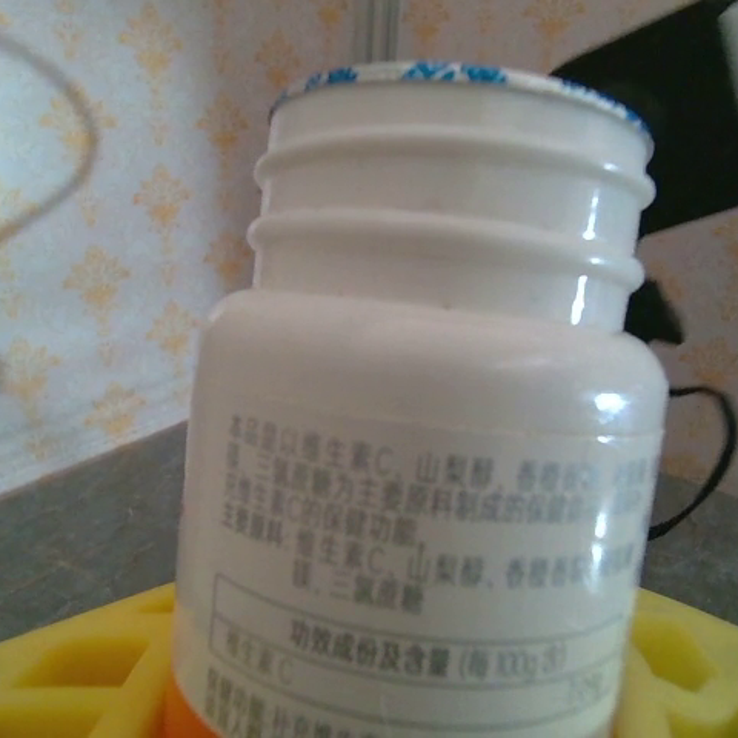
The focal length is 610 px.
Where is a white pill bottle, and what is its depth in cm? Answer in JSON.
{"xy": [426, 429], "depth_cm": 4.8}
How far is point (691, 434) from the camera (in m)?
0.605
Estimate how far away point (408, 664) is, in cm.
4.9
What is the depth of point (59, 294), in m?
0.487
